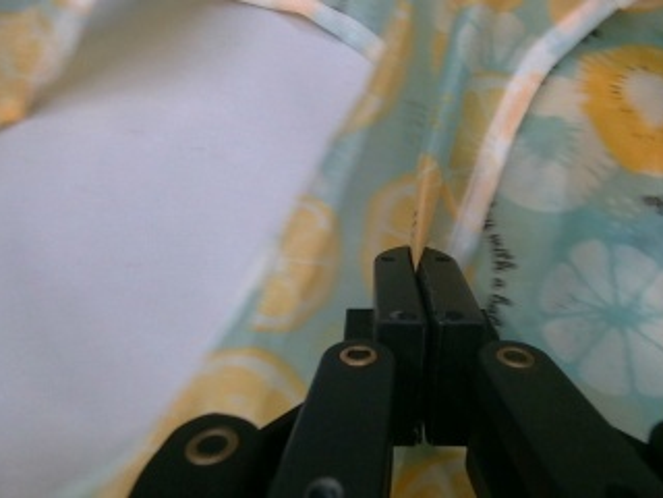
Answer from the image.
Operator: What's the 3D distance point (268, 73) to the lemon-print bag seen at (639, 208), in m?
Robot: about 0.118 m
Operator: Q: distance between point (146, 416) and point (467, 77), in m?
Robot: about 0.124 m
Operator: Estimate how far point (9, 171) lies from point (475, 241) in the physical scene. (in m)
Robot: about 0.147 m
